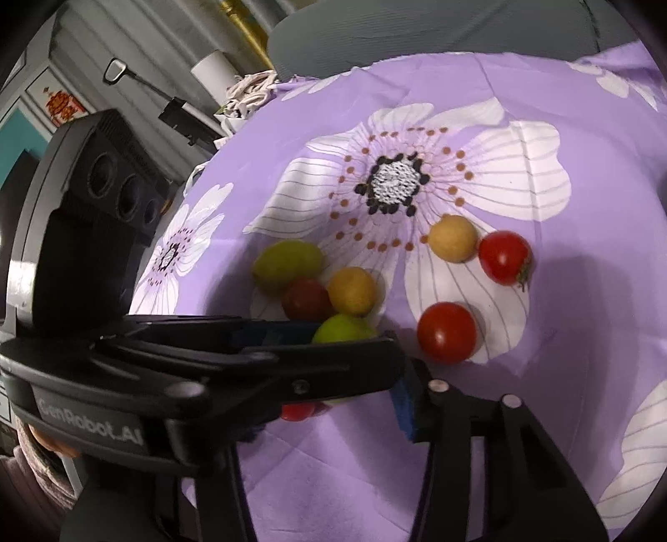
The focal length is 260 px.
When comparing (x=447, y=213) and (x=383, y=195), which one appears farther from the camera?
(x=383, y=195)

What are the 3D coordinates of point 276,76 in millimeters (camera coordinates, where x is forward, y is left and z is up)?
(531, 160, 533)

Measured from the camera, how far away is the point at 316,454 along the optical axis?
0.106 meters

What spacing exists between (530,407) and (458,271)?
81 mm

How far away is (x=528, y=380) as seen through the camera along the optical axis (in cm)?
8.2

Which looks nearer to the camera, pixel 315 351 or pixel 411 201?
pixel 315 351

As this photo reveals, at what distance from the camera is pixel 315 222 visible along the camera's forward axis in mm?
187

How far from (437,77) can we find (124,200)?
0.354 meters

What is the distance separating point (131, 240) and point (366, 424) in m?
0.146

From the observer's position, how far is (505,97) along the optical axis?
169 millimetres

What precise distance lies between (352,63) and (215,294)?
21.39 inches

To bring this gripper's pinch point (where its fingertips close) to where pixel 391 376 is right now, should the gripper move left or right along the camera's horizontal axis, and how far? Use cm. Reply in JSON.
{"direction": "right", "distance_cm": 1.8}

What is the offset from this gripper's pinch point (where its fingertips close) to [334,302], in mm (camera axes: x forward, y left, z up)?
(9, 2, 21)

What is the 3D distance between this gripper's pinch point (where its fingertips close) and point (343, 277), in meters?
0.035

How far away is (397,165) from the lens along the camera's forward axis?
16.3 cm

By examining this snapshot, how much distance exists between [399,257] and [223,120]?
28.09 inches

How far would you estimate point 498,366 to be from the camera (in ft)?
0.311

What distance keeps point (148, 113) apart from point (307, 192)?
201.6 cm

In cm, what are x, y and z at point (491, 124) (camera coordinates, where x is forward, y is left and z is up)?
(13.0, -10.8, 10.2)

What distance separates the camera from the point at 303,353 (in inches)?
2.82

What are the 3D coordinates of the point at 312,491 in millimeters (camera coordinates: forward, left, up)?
(90, 11, -106)

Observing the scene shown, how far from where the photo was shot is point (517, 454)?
0.144 ft

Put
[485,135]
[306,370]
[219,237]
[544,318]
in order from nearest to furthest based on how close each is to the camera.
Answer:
[306,370], [544,318], [485,135], [219,237]

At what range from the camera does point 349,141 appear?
7.36 inches

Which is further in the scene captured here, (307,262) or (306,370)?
(307,262)

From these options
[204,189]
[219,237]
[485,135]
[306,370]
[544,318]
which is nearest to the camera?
[306,370]

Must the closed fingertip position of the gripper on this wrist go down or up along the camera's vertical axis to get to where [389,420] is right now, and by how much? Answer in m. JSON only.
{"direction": "down", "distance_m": 0.034}
